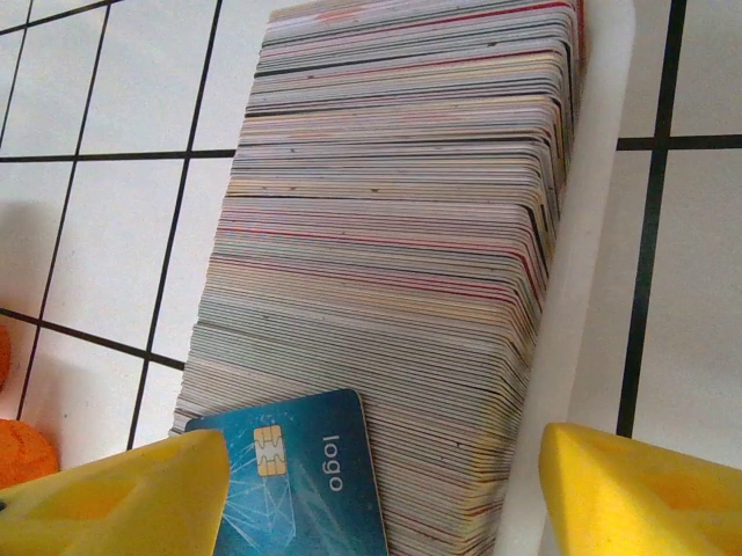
| lateral correction for the blue credit card at pixel 303,497 | 1.7 centimeters to the left |
| Image up/down needed from the gripper's centerline for the blue credit card at pixel 303,497 | down |
